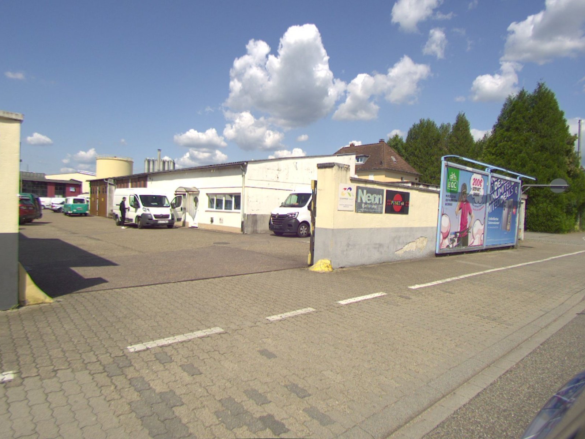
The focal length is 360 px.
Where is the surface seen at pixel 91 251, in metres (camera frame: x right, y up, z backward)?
(-5.87, -0.90, -10.32)

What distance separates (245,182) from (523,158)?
28985 mm

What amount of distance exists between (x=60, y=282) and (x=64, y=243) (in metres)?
7.37

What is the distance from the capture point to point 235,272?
7.39 m

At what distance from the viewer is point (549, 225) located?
33.8 meters

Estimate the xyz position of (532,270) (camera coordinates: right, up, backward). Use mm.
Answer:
(6386, -1297, -10069)

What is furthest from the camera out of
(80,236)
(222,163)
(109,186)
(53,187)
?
(53,187)

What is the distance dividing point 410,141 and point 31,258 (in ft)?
192

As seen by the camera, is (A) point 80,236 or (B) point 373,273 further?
(A) point 80,236

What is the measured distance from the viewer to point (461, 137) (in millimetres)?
52354

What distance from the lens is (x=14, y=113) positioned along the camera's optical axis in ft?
13.6

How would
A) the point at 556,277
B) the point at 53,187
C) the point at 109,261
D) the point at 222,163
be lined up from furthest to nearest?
1. the point at 53,187
2. the point at 222,163
3. the point at 556,277
4. the point at 109,261

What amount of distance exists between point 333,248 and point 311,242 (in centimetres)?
59

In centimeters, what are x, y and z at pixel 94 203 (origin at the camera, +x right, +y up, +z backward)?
(-2120, 161, -3768)

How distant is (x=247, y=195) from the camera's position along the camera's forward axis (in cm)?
1855

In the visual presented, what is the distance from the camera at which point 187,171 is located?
2344 cm

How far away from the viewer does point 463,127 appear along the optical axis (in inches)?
2068

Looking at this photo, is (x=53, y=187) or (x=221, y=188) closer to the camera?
(x=221, y=188)

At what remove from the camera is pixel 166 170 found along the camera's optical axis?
2525 cm

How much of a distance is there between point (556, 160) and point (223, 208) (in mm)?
31188

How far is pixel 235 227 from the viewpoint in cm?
1933

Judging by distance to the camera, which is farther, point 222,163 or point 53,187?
point 53,187

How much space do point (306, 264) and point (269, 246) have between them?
439cm
